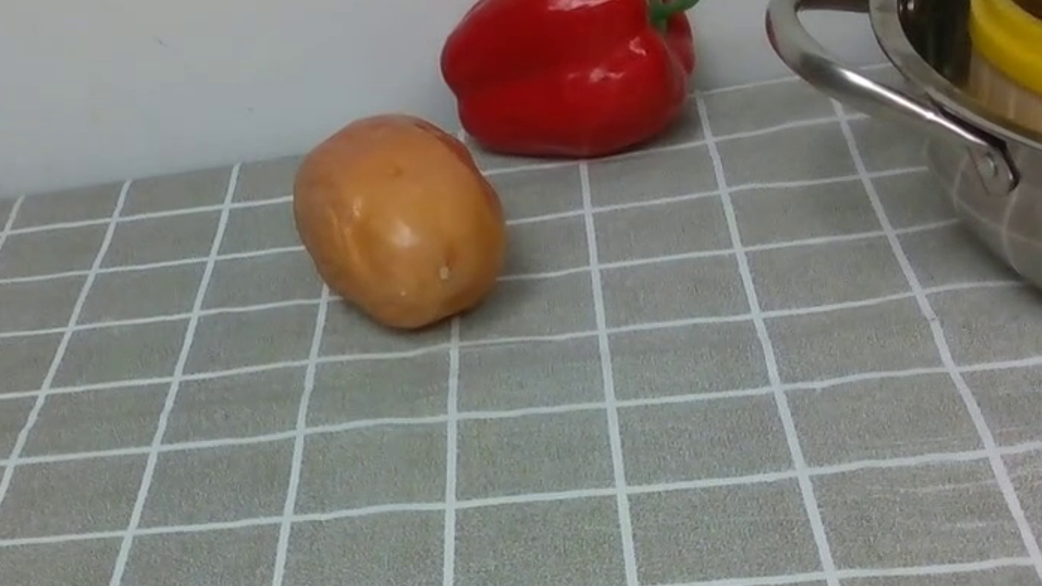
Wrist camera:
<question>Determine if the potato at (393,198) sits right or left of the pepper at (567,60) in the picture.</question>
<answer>Left</answer>
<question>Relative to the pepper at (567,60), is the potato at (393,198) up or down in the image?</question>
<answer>Down</answer>
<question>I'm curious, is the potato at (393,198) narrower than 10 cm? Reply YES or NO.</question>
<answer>YES</answer>
